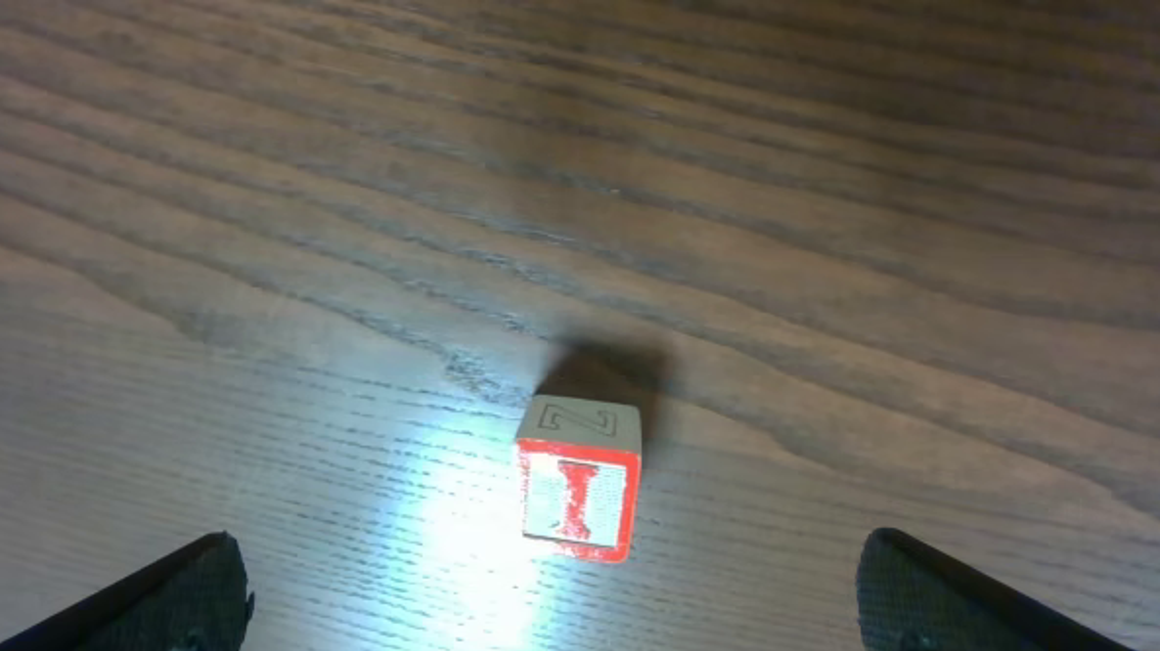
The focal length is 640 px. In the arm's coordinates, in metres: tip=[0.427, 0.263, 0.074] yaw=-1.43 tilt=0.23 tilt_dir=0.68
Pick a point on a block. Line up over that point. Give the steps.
Block: at (580, 442)
Where the gripper would land: (570, 447)
Gap right in the image ≈ 0.002 m
Gap up in the image ≈ 0.001 m
Image right, in the arm's axes = (cos(yaw), sin(yaw)) = (cos(-1.43), sin(-1.43)) = (0.140, -0.990)
Image up, in the arm's axes = (-sin(yaw), cos(yaw)) = (0.990, 0.140)
Move = gap right · image right + gap up · image up = 0.002 · (0.140, -0.990) + 0.001 · (0.990, 0.140) = (0.001, -0.002) m
Target = tip + move = (0.427, 0.263) + (0.001, -0.002) = (0.428, 0.261) m
Length of the move = √(0.001² + (-0.002)²) = 0.002 m
Lined up before the move (within 0.02 m)? 0.002 < 0.02, so yes
